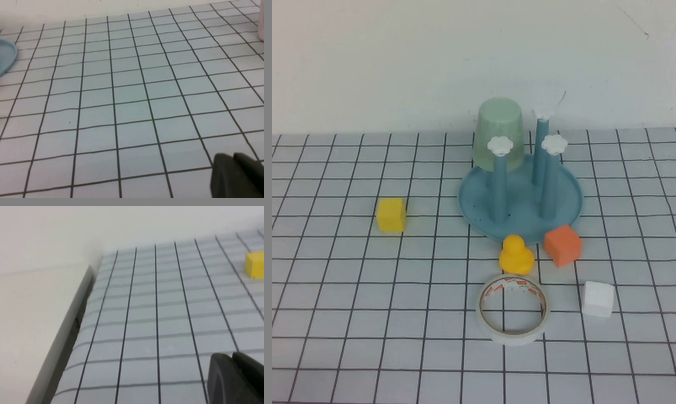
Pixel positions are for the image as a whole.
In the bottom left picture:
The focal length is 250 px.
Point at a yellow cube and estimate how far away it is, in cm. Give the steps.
Position in the image: (256, 264)
Endpoints: (254, 251), (254, 278)
Size in pixels = 278 - 251 = 27 px
Real size ~ 5.1 cm
Distance from the camera = focal length * real size / size in pixels = 250 * 5.1 / 27 = 47.2 cm
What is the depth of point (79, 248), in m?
0.674
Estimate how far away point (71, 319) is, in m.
0.509
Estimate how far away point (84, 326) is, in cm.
42.4
